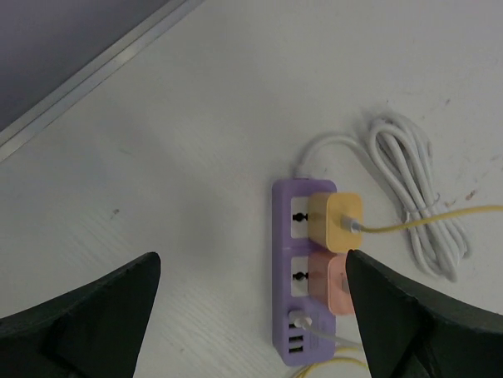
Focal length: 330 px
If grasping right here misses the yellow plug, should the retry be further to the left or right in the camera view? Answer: right
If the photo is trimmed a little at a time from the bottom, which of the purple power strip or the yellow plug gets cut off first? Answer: the purple power strip
